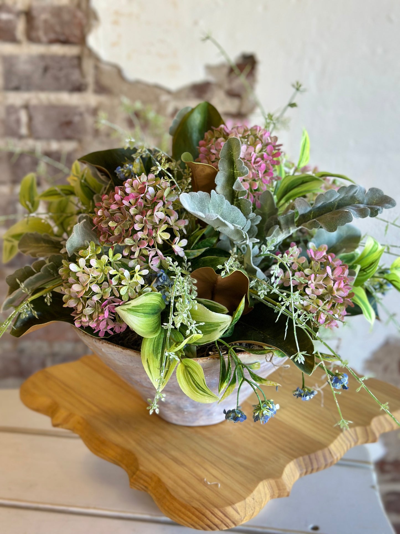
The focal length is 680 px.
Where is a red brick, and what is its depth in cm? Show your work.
Position in the image: (43, 73)
Endpoints: (4, 71), (81, 74)
Span in pixels = √((81 - 4)² + (74 - 71)²) = 77 px
Real span ≈ 18.2 cm
Distance from the camera = focal length · real span / span in pixels = 680 · 18.2 / 77 = 160.7 cm
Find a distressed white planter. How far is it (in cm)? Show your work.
Position in the image: (172, 389)
Endpoints: (78, 335), (247, 395)
Span in pixels = √((247 - 78)² + (395 - 335)²) = 179 px
Real span ≈ 24.9 cm
Distance from the camera = focal length · real span / span in pixels = 680 · 24.9 / 179 = 94.6 cm
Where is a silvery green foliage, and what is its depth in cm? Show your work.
Position in the image: (234, 183)
Endpoints: (225, 142), (253, 240)
Span in pixels = √((253 - 225)² + (240 - 142)²) = 102 px
Real span ≈ 12.4 cm
Distance from the camera = focal length · real span / span in pixels = 680 · 12.4 / 102 = 82.7 cm
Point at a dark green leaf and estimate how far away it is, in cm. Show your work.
Position in the image: (273, 335)
Endpoints: (240, 319), (313, 354)
Span in pixels = √((313 - 240)² + (354 - 319)²) = 81 px
Real span ≈ 10.3 cm
Distance from the camera = focal length · real span / span in pixels = 680 · 10.3 / 81 = 86.5 cm
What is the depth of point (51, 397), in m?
1.13
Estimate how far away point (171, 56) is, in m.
1.59
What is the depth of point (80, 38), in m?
1.57
